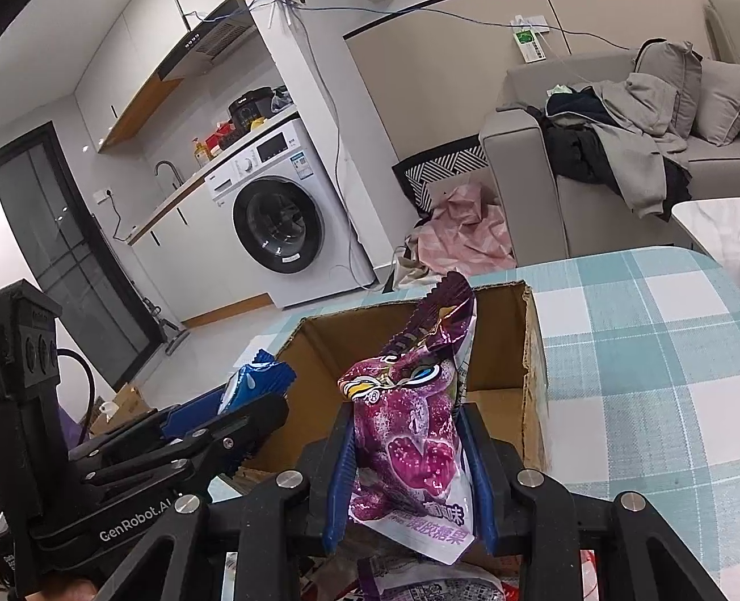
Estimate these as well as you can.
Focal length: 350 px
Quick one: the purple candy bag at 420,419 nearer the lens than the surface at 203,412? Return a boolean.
true
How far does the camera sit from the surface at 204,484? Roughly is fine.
11 centimeters
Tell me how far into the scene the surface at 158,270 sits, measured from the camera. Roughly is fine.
226 centimeters
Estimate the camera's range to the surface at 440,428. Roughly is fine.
9 centimeters
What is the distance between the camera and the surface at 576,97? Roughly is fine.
101 centimeters
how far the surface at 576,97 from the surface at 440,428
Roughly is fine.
145 centimeters
